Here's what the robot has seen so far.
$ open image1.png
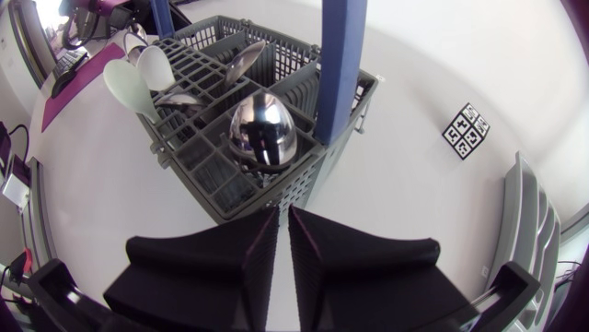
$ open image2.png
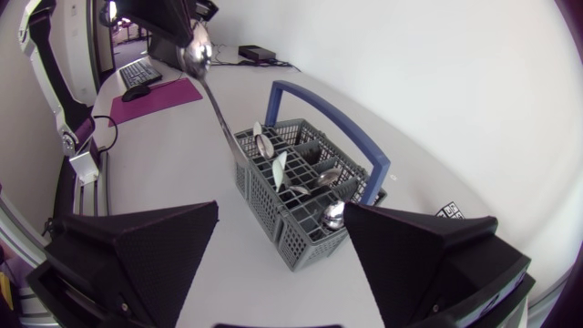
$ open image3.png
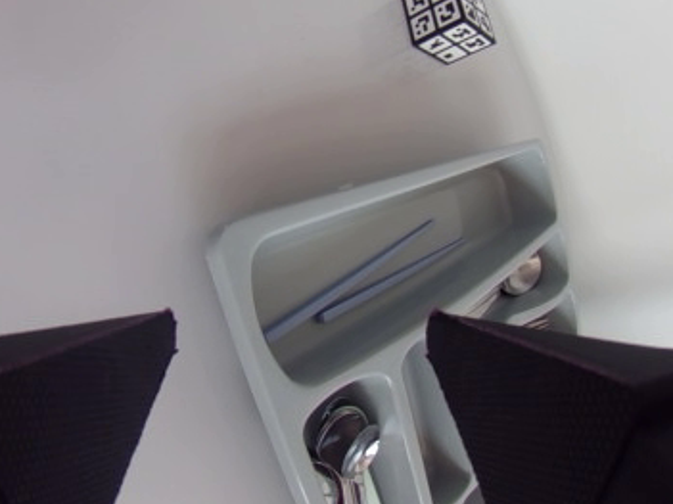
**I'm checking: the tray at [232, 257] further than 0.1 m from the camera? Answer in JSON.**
{"answer": true}

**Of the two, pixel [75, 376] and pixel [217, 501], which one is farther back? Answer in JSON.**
{"answer": "pixel [217, 501]"}

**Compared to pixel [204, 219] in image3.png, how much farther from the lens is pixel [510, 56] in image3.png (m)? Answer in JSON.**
{"answer_m": 0.360}

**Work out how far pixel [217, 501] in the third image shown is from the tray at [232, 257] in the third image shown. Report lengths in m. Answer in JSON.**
{"answer_m": 0.127}

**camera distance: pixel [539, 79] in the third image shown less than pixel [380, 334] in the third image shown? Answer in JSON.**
{"answer": false}

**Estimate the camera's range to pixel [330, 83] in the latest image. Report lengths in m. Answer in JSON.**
{"answer_m": 0.280}

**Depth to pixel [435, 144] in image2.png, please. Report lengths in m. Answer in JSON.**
{"answer_m": 0.593}

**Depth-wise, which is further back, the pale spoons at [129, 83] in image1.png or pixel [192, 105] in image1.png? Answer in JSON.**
{"answer": "pixel [192, 105] in image1.png"}

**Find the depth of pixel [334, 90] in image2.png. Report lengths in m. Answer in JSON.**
{"answer_m": 0.879}

